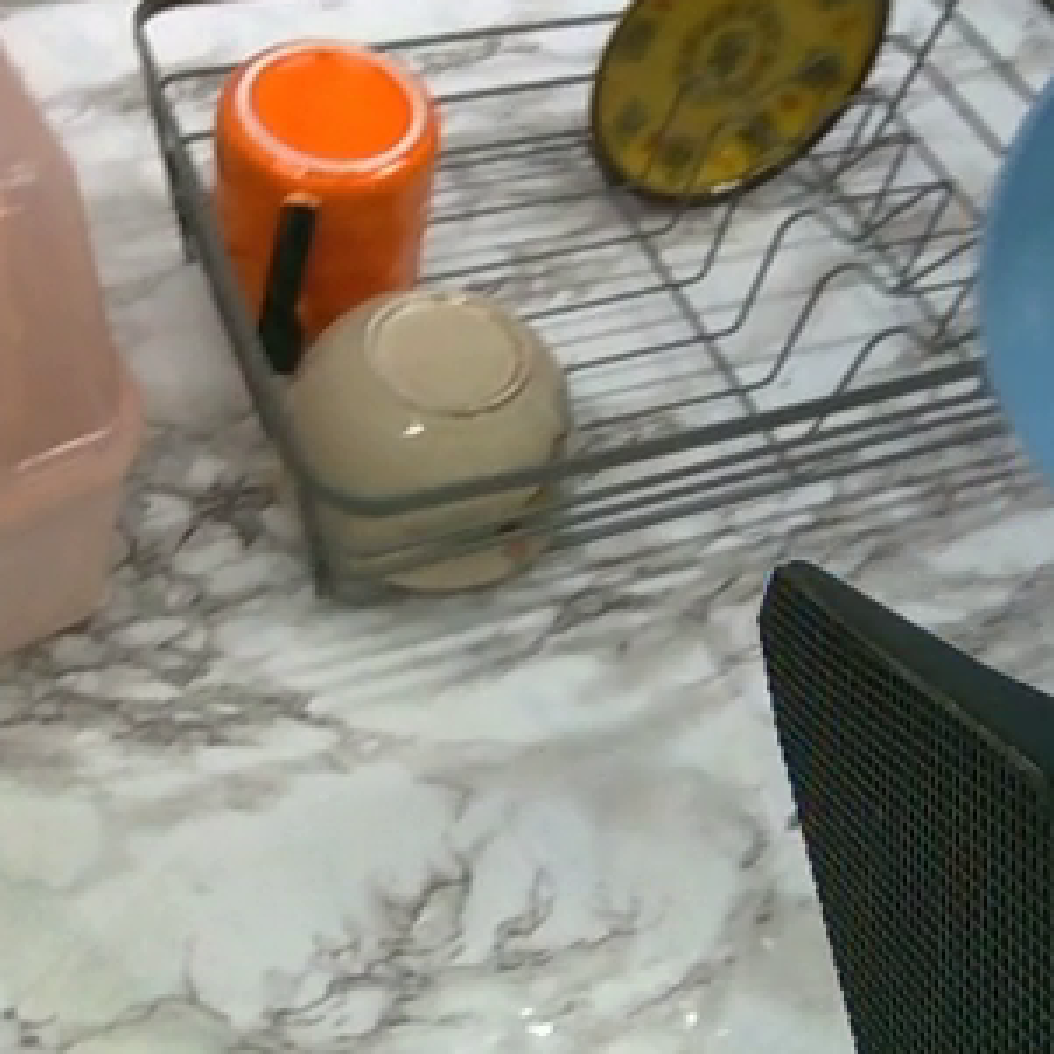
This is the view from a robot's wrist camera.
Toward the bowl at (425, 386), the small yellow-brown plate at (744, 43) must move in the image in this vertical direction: down.
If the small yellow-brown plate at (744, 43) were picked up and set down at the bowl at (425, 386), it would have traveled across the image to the left.
